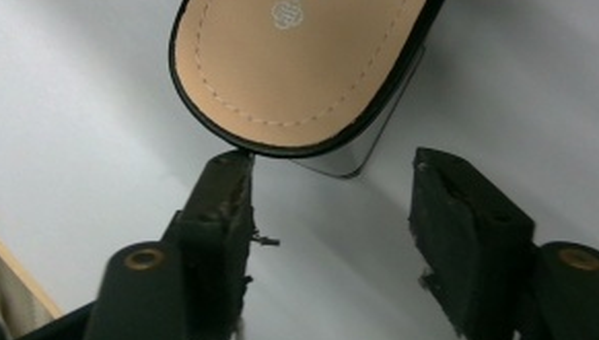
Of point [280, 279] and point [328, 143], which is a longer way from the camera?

point [280, 279]

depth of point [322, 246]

14.6 centimetres

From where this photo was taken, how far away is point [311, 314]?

14.5 centimetres

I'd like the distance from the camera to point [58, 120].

15.8 centimetres

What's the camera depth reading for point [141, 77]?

15.6 centimetres

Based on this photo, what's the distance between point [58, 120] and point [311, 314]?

11.1 centimetres

